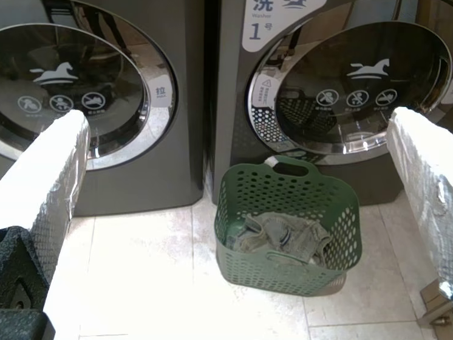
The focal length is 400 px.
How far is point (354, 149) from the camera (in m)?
1.104
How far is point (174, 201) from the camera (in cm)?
135.6
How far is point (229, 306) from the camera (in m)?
1.189
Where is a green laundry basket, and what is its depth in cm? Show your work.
Pixel: (312, 196)
Edge pixels: (279, 291), (300, 160)
Size in the image = sqrt((300 - 279)**2 + (291 - 160)**2) = 133 px
Actual size ~ 39.6 cm
Depth = focal length * actual size / size in the image = 400 * 39.6 / 133 = 119.1 cm
